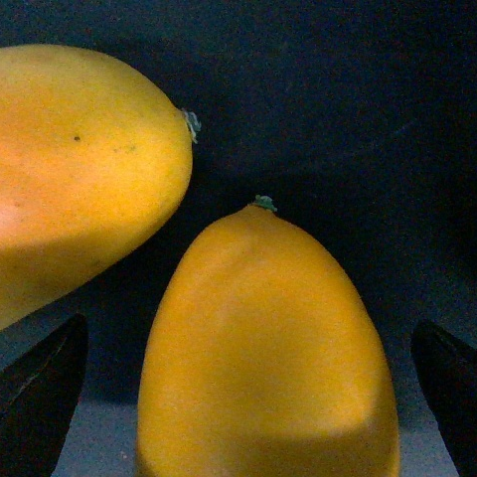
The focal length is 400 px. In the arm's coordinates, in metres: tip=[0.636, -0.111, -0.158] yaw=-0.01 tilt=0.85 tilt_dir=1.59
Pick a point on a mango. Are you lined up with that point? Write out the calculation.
Mango: pixel (266, 359)
Where the gripper would land if lowered straight down: (248, 331)
Offset right in the picture ≈ 0.002 m
Offset up in the picture ≈ -0.008 m
Picture right, in the arm's axes = (cos(yaw), sin(yaw)) = (cos(-0.01), sin(-0.01)) = (1.000, -0.010)
Picture up, in the arm's axes = (-sin(yaw), cos(yaw)) = (0.010, 1.000)
Move = offset right × picture right + offset up × picture up = 0.002 × (1.000, -0.010) + (-0.008) × (0.010, 1.000) = (0.002, -0.008) m
Goal = tip + move = (0.636, -0.111) + (0.002, -0.008) = (0.638, -0.119) m
Distance to move = √(0.002² + (-0.008)²) = 0.008 m
Lined up (within 0.02 m)? 0.008 < 0.02, so yes
